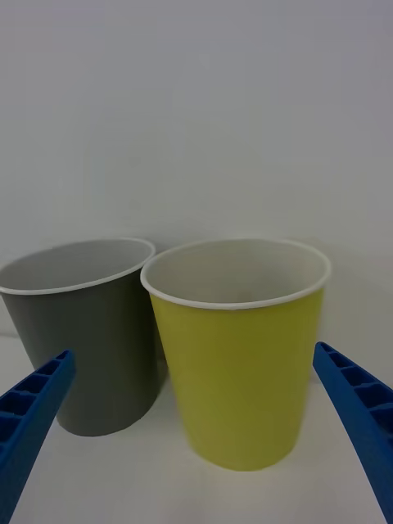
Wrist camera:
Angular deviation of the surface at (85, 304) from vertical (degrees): 7
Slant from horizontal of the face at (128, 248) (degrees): 66
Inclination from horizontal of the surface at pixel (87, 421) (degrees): 87
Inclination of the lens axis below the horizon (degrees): 20
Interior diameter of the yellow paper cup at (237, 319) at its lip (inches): 7.5
